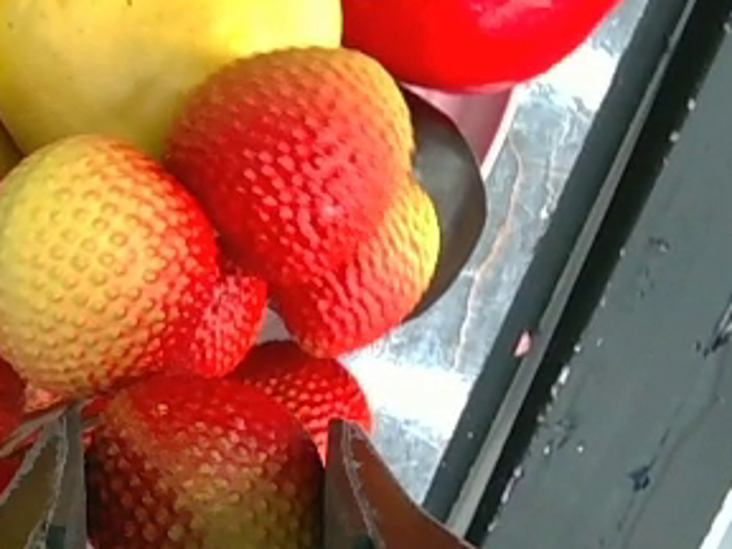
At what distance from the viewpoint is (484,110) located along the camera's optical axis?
28.2cm

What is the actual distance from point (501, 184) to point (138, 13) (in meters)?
0.171

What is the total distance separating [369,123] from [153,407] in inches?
2.26

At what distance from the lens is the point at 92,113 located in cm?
18.0

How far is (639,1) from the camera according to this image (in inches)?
13.05

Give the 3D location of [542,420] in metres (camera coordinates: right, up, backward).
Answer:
(0.062, -0.053, -0.366)

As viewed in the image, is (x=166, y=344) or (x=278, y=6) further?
(x=278, y=6)

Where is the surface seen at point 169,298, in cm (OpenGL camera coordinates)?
(-2.8, -0.3, -14.1)

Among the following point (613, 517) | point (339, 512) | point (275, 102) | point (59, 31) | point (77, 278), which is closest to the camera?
point (339, 512)

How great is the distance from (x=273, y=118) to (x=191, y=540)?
0.065 meters

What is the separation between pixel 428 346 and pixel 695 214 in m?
0.114

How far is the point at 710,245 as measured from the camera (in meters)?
0.380

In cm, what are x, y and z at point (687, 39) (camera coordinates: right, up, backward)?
(10.7, 7.9, -35.7)

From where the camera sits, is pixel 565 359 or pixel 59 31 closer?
pixel 59 31

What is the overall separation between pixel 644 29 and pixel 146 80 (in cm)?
21.4

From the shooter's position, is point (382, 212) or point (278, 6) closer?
point (382, 212)

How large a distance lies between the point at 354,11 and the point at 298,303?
0.262 ft

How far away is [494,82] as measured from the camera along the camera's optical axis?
0.232 metres

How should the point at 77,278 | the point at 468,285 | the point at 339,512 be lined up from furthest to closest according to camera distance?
the point at 468,285 > the point at 77,278 > the point at 339,512

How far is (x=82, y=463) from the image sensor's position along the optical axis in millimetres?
122

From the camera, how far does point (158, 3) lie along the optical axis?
0.175 m

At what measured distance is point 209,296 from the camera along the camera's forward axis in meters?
0.152

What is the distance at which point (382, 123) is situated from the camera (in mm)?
160
